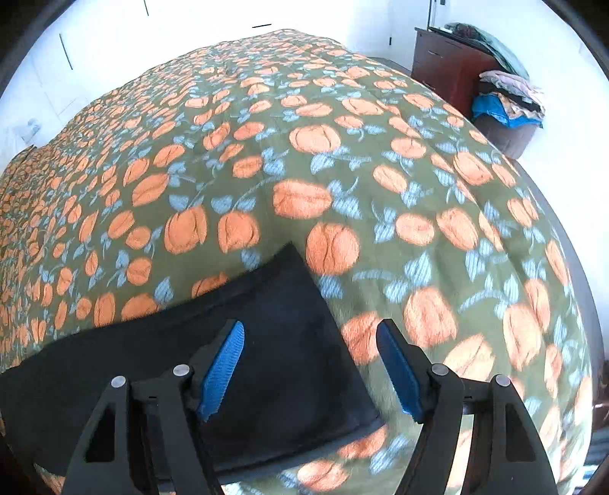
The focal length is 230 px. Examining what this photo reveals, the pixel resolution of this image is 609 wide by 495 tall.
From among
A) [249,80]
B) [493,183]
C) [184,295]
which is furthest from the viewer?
[249,80]

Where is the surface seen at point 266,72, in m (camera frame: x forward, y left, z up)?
(0.331, 0.080, 0.357)

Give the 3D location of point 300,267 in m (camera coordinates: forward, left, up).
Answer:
(0.158, 0.006, -0.004)

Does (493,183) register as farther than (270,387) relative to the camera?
Yes

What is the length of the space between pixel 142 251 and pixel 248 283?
11.2 centimetres

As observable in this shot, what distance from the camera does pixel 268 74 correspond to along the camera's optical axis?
12.76 inches

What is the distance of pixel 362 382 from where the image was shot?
0.405 feet

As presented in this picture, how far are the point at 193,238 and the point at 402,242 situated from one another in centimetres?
16.1

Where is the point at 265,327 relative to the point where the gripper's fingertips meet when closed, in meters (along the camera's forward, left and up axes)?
(0.013, 0.028, -0.005)

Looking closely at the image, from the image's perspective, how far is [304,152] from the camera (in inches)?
8.09

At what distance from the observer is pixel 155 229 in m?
0.181

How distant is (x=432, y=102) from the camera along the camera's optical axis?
25.4cm

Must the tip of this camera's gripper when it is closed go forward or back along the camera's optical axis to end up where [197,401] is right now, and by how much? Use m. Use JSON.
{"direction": "back", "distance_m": 0.071}

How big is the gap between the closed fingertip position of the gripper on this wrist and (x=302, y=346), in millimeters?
17

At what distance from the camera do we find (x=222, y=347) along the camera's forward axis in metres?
0.087

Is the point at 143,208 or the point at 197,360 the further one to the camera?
the point at 143,208

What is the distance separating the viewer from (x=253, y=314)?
0.479 feet

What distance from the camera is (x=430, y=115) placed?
0.760 feet

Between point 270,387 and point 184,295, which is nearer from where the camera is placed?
point 270,387

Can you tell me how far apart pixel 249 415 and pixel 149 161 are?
308 mm

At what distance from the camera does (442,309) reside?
0.133 metres

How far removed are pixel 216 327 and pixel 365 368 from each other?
0.098 meters

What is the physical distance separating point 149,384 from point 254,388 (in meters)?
0.076

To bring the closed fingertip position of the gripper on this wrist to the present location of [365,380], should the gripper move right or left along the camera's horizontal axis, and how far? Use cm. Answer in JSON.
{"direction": "right", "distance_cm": 3.2}

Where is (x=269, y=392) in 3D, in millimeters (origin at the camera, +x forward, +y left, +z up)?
(124, 24, -78)

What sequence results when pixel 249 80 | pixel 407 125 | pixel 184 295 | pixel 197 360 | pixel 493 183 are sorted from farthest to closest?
pixel 249 80 → pixel 407 125 → pixel 493 183 → pixel 184 295 → pixel 197 360

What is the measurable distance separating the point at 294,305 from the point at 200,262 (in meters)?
0.080
